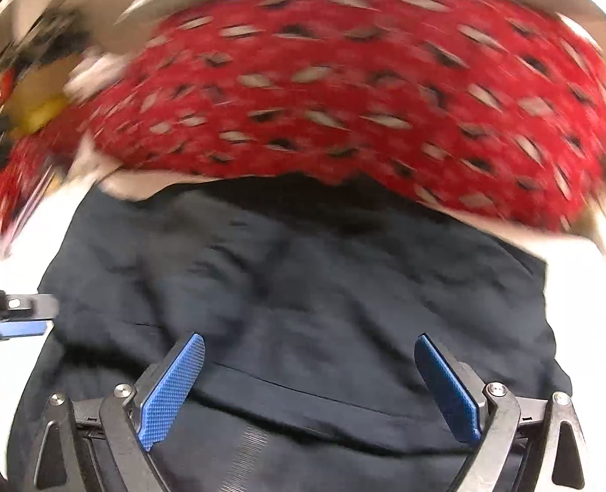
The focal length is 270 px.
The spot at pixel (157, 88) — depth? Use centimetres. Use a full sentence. In this image, the depth of the spot at pixel (157, 88) is roughly 34.9 centimetres.
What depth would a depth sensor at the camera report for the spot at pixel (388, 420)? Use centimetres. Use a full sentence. Looking through the camera, the spot at pixel (388, 420) is about 12.5 centimetres away.
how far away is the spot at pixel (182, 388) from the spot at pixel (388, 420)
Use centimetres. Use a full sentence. A straight line from the spot at pixel (388, 420) to the spot at pixel (182, 388) would be 11.3 centimetres long.
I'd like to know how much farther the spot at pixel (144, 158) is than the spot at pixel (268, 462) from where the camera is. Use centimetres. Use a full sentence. The offset in depth of the spot at pixel (144, 158) relative to the spot at pixel (268, 462) is 35.4 centimetres.
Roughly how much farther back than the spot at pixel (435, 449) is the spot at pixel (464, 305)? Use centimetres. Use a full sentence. Relative to the camera, the spot at pixel (464, 305) is deeper than the spot at pixel (435, 449) by 6.8 centimetres.
